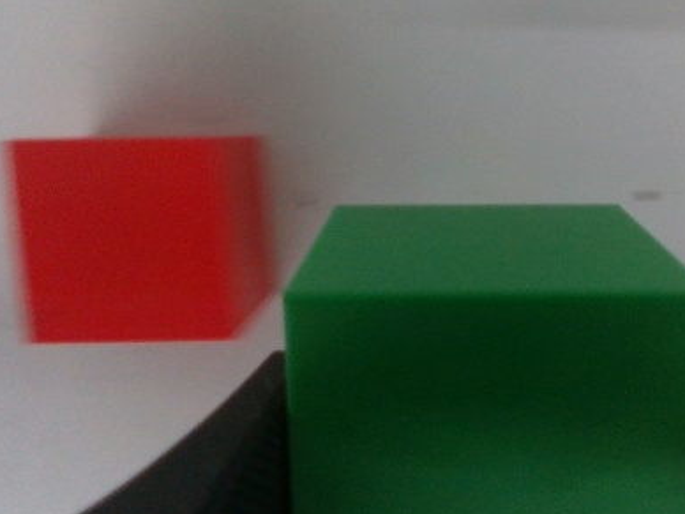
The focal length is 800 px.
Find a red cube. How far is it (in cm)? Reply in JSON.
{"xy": [142, 211], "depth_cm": 17.8}
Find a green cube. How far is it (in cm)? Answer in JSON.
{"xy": [498, 324], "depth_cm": 10.8}
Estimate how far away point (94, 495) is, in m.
0.252
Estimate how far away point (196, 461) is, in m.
0.085
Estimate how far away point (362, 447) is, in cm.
10.7
